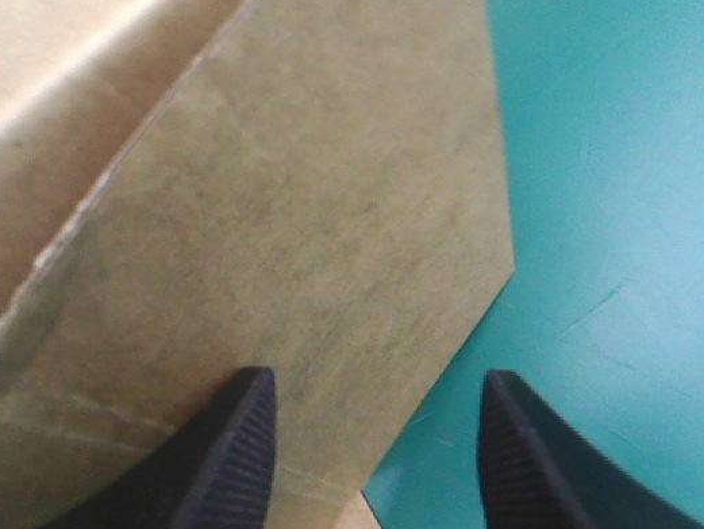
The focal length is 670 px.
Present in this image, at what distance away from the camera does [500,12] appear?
10.72 inches

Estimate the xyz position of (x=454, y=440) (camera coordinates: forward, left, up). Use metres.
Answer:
(0.248, -0.038, -0.065)

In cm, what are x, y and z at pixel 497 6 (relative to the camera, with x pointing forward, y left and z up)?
(27.4, -6.1, 10.7)

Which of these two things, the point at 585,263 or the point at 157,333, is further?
the point at 585,263

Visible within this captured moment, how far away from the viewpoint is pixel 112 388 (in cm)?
9.8

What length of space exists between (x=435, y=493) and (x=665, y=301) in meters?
0.106

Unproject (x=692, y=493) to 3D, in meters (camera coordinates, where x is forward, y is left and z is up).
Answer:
(0.215, -0.109, -0.073)

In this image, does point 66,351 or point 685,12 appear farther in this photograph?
point 685,12

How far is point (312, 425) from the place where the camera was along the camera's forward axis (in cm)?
16.9

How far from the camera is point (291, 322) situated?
0.425 ft

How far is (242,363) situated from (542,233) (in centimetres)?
15.8

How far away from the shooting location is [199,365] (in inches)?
4.40

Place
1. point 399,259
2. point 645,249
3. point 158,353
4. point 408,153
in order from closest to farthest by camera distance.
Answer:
point 158,353 → point 408,153 → point 399,259 → point 645,249

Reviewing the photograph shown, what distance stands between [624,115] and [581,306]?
0.073 meters

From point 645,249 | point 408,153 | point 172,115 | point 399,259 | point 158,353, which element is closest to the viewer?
point 172,115

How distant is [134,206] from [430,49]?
61 millimetres

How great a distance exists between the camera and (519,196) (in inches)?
10.02

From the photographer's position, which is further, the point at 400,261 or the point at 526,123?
the point at 526,123

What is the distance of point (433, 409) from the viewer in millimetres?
253

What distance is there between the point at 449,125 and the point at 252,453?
0.076m

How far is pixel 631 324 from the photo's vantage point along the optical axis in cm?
23.1

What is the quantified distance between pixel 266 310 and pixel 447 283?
87 mm

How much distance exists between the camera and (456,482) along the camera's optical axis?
9.65 inches
